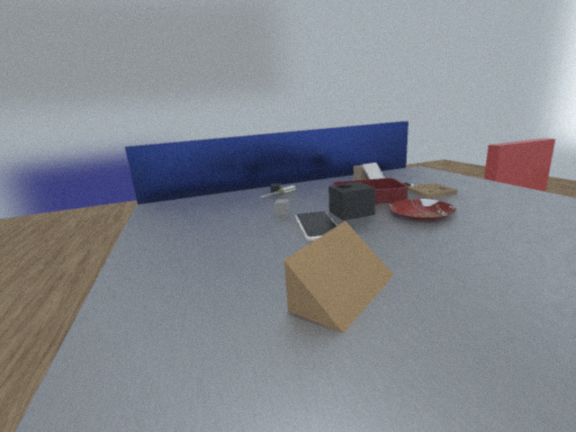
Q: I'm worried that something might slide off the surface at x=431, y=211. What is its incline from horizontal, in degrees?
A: 1
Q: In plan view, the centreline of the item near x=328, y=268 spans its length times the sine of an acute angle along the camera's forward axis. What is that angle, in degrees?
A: 52
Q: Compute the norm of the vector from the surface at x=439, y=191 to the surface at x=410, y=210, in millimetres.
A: 154
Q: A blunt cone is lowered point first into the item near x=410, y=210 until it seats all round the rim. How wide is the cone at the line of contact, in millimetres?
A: 130
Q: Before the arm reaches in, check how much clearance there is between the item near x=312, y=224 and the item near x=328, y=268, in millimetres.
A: 98
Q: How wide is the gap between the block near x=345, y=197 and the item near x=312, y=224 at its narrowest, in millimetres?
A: 16
